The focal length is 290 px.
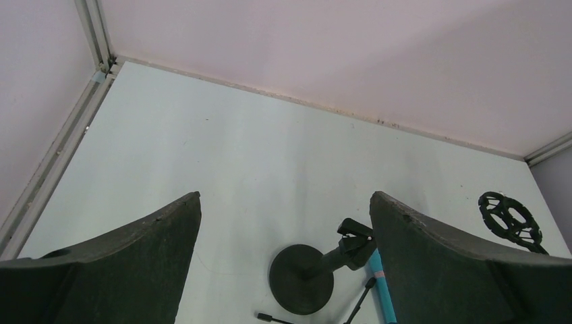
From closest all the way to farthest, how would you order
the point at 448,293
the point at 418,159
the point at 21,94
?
1. the point at 448,293
2. the point at 21,94
3. the point at 418,159

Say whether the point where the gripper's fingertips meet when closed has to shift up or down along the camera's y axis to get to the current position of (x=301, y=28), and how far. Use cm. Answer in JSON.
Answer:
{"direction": "up", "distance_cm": 27.9}

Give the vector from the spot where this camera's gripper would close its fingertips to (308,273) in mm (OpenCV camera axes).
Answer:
(34, 157, 308)

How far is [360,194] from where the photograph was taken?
613 mm

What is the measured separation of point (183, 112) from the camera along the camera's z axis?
1.935ft

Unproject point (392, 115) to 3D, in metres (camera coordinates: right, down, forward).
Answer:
(0.271, -0.121, 0.754)

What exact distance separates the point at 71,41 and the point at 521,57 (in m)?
0.881

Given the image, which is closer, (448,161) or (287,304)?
(287,304)

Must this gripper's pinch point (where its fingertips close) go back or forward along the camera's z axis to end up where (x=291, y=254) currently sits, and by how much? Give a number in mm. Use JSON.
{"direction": "forward", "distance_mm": 338}

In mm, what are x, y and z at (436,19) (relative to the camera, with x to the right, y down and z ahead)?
(276, -266, 537)

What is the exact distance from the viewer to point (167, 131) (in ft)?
1.824

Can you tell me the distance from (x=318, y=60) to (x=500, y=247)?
23.38 inches

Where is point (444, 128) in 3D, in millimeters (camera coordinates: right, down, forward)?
(430, -92, 791)

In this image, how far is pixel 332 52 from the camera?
1.988 feet

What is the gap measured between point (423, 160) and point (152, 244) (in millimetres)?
737

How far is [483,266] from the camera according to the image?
6.4 cm

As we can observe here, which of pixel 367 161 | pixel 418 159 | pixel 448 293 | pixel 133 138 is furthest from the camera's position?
pixel 418 159

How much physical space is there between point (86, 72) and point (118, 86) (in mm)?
83

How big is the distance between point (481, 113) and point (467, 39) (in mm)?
251

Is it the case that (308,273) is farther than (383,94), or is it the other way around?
(383,94)

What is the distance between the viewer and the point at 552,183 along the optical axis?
2.719ft

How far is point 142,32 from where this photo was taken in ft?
1.910

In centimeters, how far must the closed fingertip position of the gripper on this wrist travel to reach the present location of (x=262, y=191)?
40.4

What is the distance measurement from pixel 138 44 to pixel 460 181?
2.670ft

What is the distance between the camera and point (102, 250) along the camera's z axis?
7.6 cm

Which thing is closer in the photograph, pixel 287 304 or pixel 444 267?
pixel 444 267

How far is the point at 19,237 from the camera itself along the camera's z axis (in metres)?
0.412
